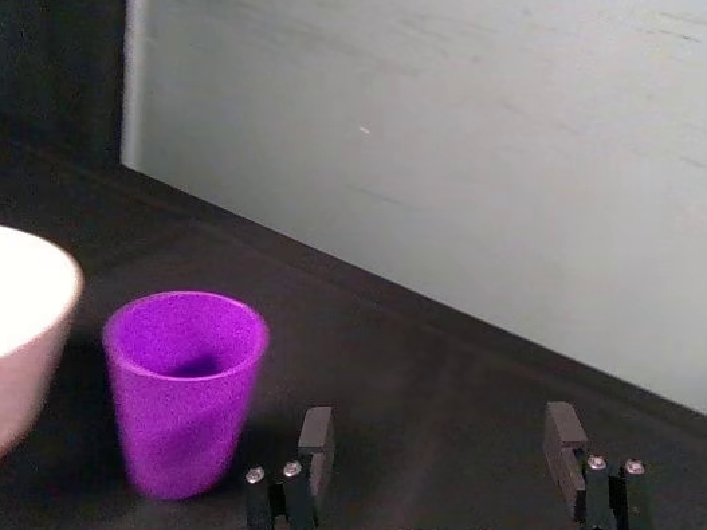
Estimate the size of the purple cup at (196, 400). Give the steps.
Real span ~ 9.6 cm
Edge pixels: (178, 291), (210, 486)
Span in the image = sqrt((210 - 178)**2 + (486 - 291)**2) = 198 px
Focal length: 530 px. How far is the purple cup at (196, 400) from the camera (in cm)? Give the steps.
Distance = focal length * real span / span in the image = 530 * 9.6 / 198 = 25.7 cm
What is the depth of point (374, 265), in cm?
82.6
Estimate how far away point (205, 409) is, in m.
0.21
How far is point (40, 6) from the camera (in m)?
0.77
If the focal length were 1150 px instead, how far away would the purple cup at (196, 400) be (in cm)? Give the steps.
Distance = focal length * real span / span in the image = 1150 * 9.6 / 198 = 55.8 cm
